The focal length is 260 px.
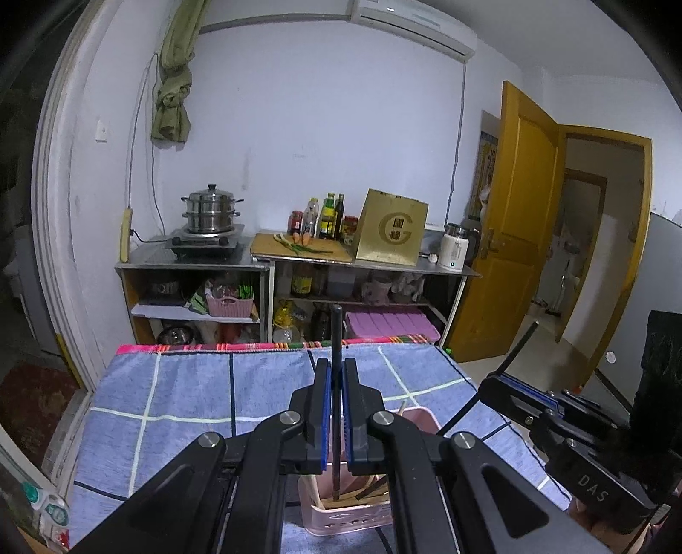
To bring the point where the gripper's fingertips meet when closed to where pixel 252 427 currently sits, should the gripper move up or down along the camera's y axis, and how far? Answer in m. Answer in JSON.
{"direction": "down", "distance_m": 0.168}

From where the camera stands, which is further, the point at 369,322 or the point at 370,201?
the point at 369,322

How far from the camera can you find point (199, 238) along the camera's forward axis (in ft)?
3.316

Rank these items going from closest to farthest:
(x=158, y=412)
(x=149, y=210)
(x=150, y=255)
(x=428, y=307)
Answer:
(x=158, y=412) → (x=150, y=255) → (x=149, y=210) → (x=428, y=307)

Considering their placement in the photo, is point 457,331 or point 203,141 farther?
point 457,331

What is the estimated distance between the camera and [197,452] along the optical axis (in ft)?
0.198

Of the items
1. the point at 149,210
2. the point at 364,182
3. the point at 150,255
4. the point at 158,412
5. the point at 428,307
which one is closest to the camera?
the point at 158,412

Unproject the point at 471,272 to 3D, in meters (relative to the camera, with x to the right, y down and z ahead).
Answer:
(0.732, -0.138, 1.306)

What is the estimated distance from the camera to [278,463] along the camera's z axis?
0.063 meters

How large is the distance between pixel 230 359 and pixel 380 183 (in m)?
1.355

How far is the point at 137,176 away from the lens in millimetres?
890

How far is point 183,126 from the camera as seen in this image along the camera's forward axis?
102.9 cm

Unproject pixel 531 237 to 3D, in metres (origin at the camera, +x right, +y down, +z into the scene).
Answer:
(1.336, -0.421, 1.409)

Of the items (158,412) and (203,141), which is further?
(203,141)

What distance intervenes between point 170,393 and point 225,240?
0.805 metres

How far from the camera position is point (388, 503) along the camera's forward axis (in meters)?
0.192

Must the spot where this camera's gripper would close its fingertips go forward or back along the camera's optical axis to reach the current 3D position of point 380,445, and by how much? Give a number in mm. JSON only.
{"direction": "back", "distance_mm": 58}

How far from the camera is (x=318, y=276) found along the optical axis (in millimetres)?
1502

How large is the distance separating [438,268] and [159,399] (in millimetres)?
1300

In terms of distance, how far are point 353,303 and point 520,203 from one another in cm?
124.9

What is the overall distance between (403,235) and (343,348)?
75.5cm

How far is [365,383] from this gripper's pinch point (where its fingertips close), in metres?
0.394

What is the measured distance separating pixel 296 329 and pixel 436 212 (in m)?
1.189

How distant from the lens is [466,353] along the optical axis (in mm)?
1696

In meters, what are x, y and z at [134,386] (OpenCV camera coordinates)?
(-0.378, 0.164, 0.355)

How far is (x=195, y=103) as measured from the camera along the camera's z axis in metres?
1.007

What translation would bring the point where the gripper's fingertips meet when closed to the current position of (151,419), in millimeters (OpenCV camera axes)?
(-305, 164, 182)
